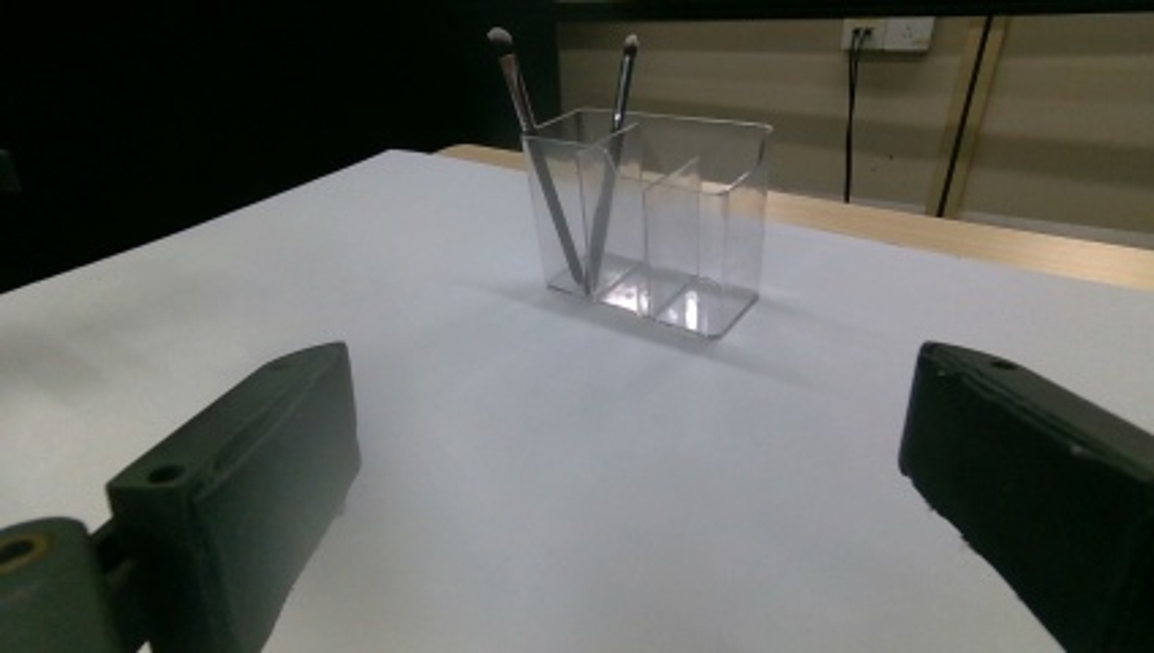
**Question:** Give me the width of the organizer at (646, 191), please.
**Answer:** 133mm

